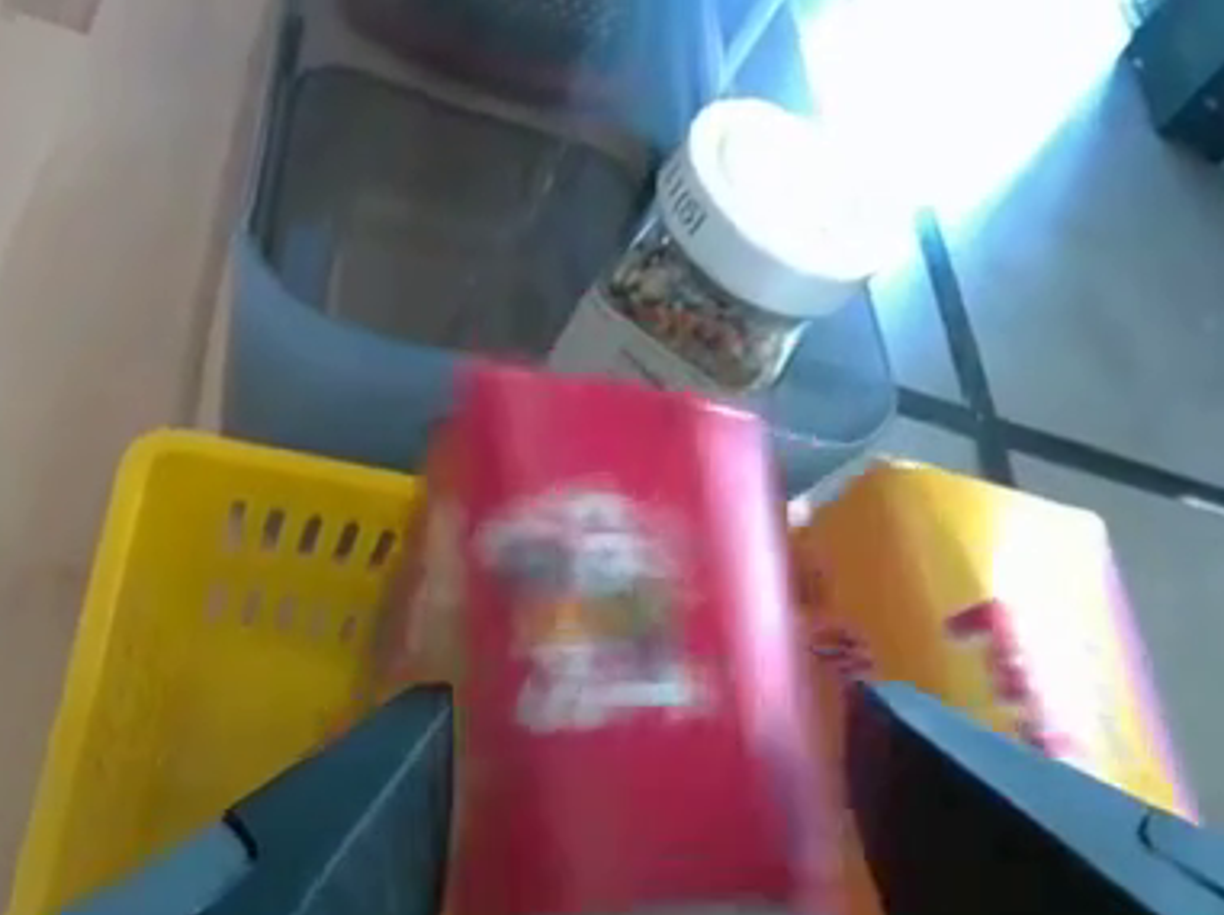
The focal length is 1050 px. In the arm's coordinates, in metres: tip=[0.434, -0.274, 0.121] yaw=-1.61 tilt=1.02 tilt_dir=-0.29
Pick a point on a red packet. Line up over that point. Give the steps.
Red packet: pixel (615, 711)
Spot straight below the gripper: (676, 733)
Gap right in the picture ≈ -0.008 m
Gap up in the picture ≈ 0.000 m
Picture right, in the arm's axes = (cos(yaw), sin(yaw)) = (cos(-1.61), sin(-1.61)) = (-0.039, -0.999)
Picture up, in the arm's axes = (-sin(yaw), cos(yaw)) = (0.999, -0.039)
Move = gap right × picture right + gap up × picture up = -0.008 × (-0.039, -0.999) + 0.000 × (0.999, -0.039) = (0.000, 0.008) m
New position = tip + move = (0.434, -0.274) + (0.000, 0.008) = (0.434, -0.266) m
Length of the move = √(0.000² + 0.008²) = 0.008 m
Already lined up (within 0.02 m)? 0.008 < 0.02, so yes
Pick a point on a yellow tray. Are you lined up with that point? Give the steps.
Yellow tray: pixel (181, 643)
Spot straight below the gripper: (676, 733)
Gap right in the picture ≈ -0.052 m
Gap up in the picture ≈ 0.058 m
Picture right, in the arm's axes = (cos(yaw), sin(yaw)) = (cos(-1.61), sin(-1.61)) = (-0.039, -0.999)
Picture up, in the arm's axes = (-sin(yaw), cos(yaw)) = (0.999, -0.039)
Move = gap right × picture right + gap up × picture up = -0.052 × (-0.039, -0.999) + 0.058 × (0.999, -0.039) = (0.060, 0.050) m
New position = tip + move = (0.434, -0.274) + (0.060, 0.050) = (0.494, -0.224) m
Length of the move = √(0.060² + 0.050²) = 0.078 m
Lined up (within 0.02 m)? 0.078 ≥ 0.02, so no
